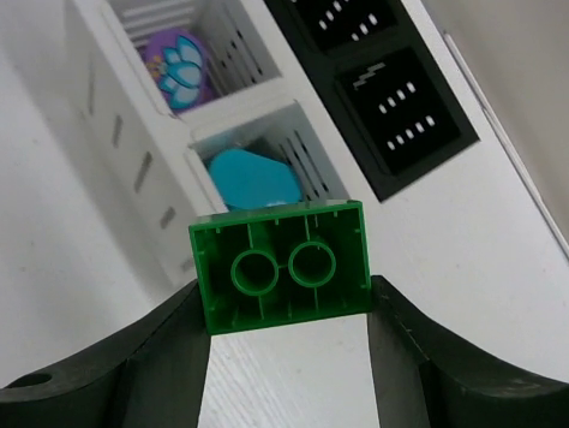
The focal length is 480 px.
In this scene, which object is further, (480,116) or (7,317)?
(480,116)

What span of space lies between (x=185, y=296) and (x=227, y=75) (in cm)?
25.1

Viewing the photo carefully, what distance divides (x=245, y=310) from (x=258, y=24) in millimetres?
209

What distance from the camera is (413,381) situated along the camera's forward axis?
8.2cm

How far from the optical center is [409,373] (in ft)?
0.280

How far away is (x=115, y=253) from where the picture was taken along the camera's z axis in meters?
0.354

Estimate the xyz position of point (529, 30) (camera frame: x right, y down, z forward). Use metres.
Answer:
(0.263, -0.196, 0.496)

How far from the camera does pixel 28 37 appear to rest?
14.44 inches

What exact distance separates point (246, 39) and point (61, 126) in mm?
159

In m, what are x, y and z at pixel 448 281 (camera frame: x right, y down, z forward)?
(0.163, 0.068, 0.463)

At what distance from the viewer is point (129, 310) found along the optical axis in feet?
1.138

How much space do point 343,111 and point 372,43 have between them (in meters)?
0.060

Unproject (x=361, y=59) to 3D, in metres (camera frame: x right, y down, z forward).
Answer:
(0.052, -0.103, 0.317)

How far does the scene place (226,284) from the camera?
141mm

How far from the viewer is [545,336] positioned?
0.497 meters

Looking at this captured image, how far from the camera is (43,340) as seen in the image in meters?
0.323

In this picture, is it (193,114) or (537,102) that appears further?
(537,102)

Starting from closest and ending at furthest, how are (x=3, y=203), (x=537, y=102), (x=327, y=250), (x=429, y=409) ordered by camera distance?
(x=429, y=409) < (x=327, y=250) < (x=3, y=203) < (x=537, y=102)

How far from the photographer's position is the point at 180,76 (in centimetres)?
30.9

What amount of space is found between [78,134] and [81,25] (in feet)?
0.396

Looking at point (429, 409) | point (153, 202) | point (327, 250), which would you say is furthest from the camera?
point (153, 202)

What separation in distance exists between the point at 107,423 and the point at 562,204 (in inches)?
23.88

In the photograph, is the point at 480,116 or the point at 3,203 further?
the point at 480,116
